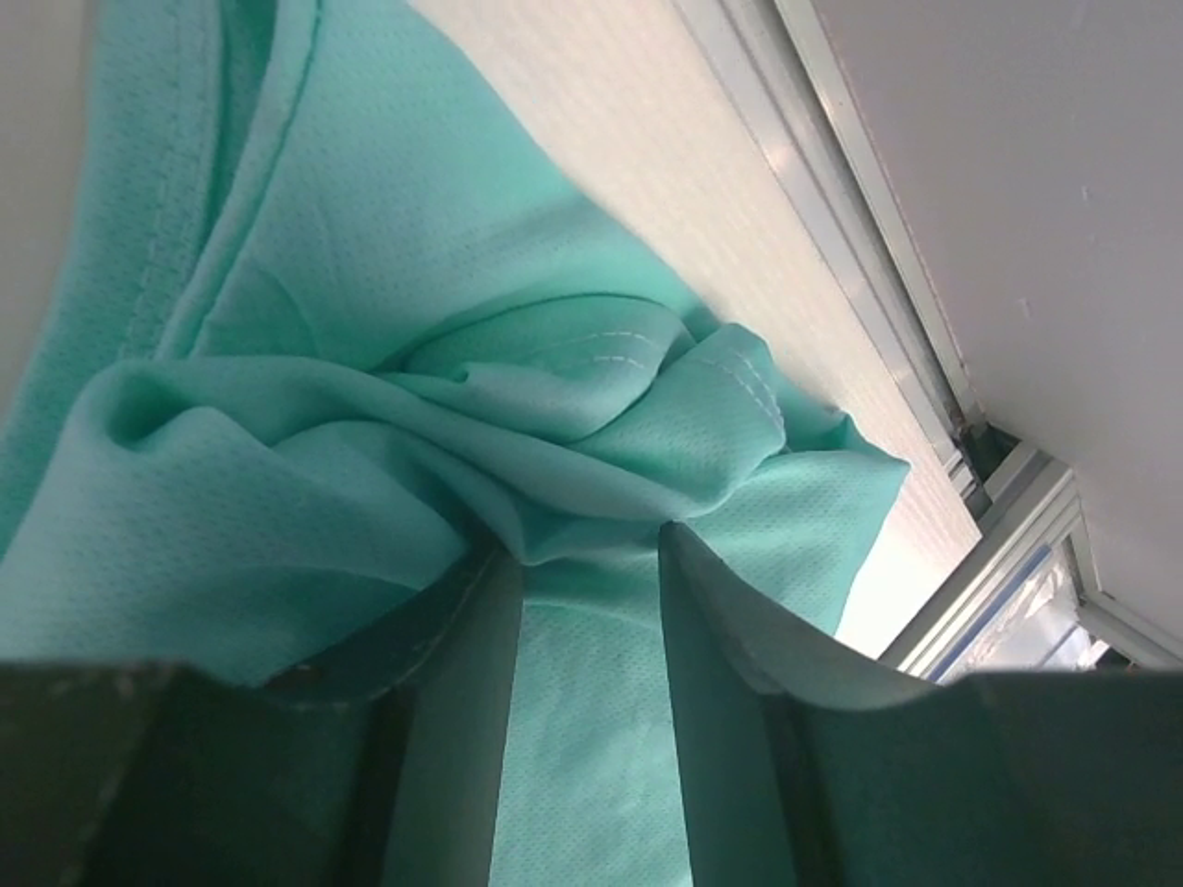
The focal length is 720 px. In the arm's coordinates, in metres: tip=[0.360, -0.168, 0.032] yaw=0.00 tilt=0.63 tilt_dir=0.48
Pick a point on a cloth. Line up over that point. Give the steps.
Cloth: at (352, 337)
Going straight down, the gripper lands at: (587, 538)
Error right in the picture ≈ -0.035 m
Error up in the picture ≈ 0.051 m
Picture right, in the arm's axes = (cos(yaw), sin(yaw)) = (cos(0.00), sin(0.00)) = (1.000, 0.000)
Picture up, in the arm's axes = (-sin(yaw), cos(yaw)) = (0.000, 1.000)
Move = error right · picture right + error up · picture up = -0.035 · (1.000, 0.000) + 0.051 · (0.000, 1.000) = (-0.035, 0.051) m
New position = tip + move = (0.360, -0.168) + (-0.035, 0.051) = (0.325, -0.117) m
Distance to move = √((-0.035)² + 0.051²) = 0.062 m
Lined up before moving (within 0.02 m)? 0.062 ≥ 0.02, so no
